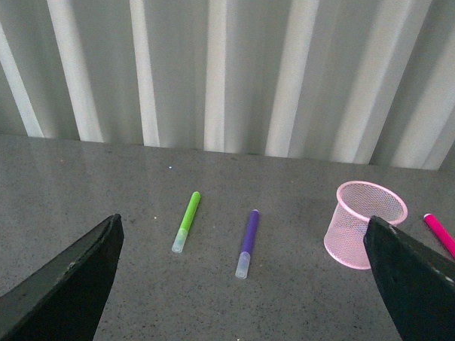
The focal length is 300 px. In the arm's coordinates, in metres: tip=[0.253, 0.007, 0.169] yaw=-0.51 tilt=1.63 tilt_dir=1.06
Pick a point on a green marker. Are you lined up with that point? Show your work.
Green marker: at (178, 246)
Where the gripper would land if it went straight down: below the picture
Offset right in the picture ≈ -0.055 m
Offset up in the picture ≈ 0.259 m
Picture right, in the arm's axes = (cos(yaw), sin(yaw)) = (cos(-0.51), sin(-0.51)) = (0.873, -0.488)
Picture up, in the arm's axes = (-sin(yaw), cos(yaw)) = (0.488, 0.873)
Move = offset right * picture right + offset up * picture up = -0.055 * (0.873, -0.488) + 0.259 * (0.488, 0.873) = (0.078, 0.253) m
Target = tip + move = (0.253, 0.007) + (0.078, 0.253) = (0.331, 0.260) m
Distance to move = sqrt(0.078^2 + 0.253^2) = 0.265 m
Lined up (within 0.02 m)? 0.265 >= 0.02, so no
